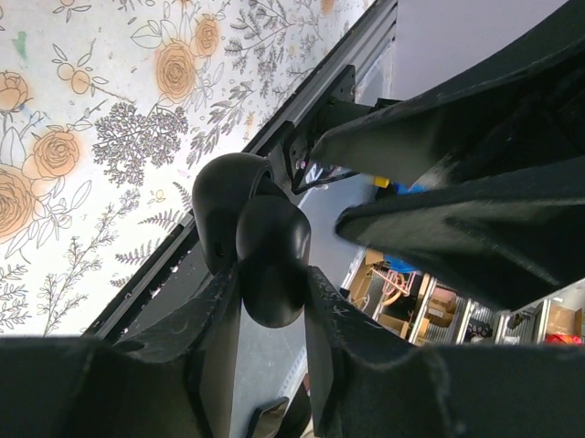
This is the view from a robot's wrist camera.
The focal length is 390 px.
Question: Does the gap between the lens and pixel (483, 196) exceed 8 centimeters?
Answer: yes

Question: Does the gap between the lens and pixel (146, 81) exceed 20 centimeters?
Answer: yes

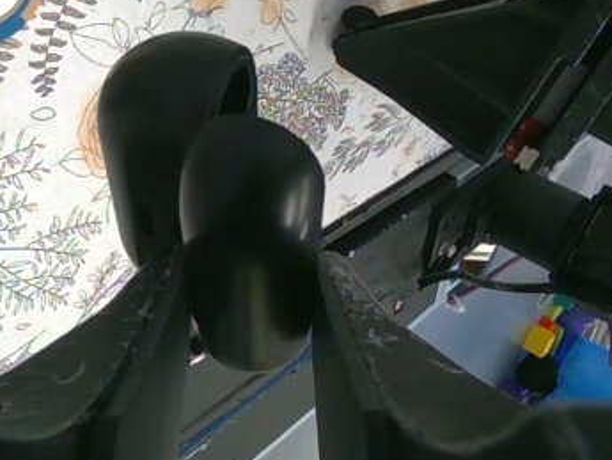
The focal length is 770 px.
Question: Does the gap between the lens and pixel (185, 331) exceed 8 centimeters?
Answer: yes

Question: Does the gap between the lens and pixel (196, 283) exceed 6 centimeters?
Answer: yes

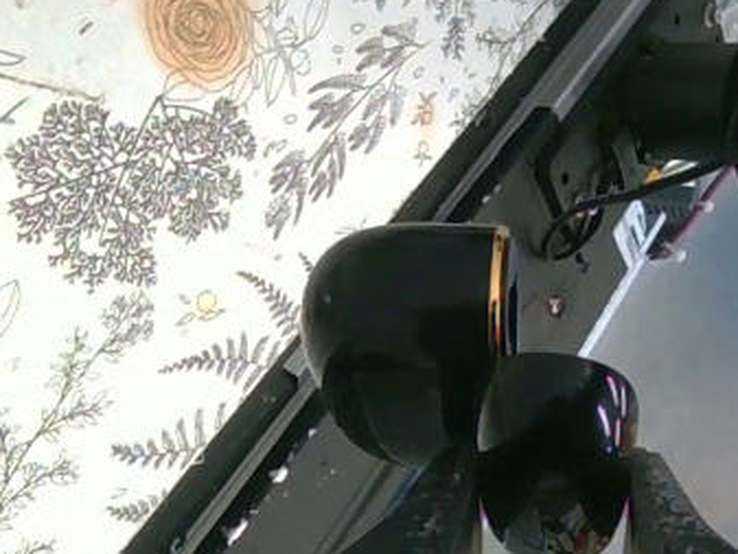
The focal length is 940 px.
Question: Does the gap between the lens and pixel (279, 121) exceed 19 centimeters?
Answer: yes

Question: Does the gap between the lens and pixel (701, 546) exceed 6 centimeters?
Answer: yes

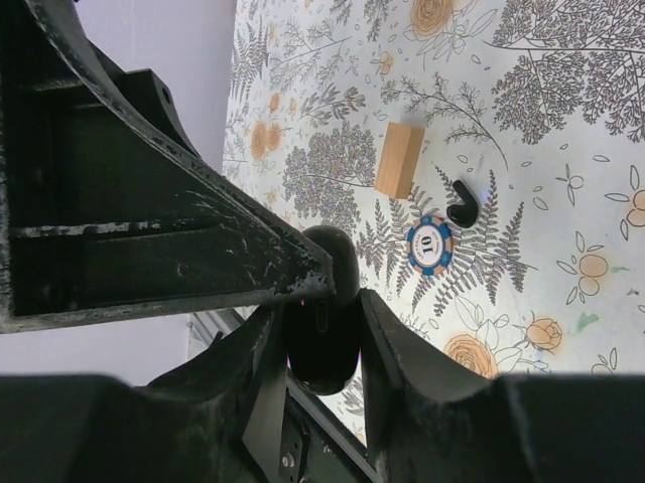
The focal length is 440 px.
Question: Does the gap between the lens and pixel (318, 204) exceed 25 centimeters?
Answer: yes

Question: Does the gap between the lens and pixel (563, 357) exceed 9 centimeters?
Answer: yes

